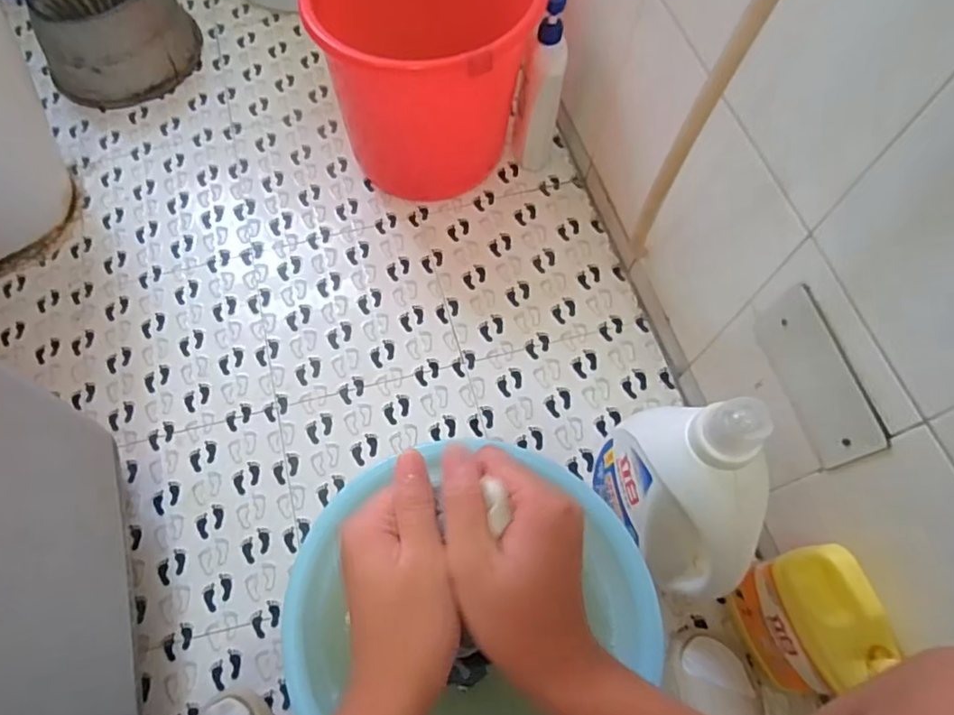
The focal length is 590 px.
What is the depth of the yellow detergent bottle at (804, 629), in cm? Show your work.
Edge pixels: (782, 554), (841, 693)
True size: about 16.9 cm
Apparent size = sqrt((841 - 782)^2 + (693 - 554)^2) = 151 px
Distance = focal length * true size / apparent size = 590 * 16.9 / 151 = 66.0 cm
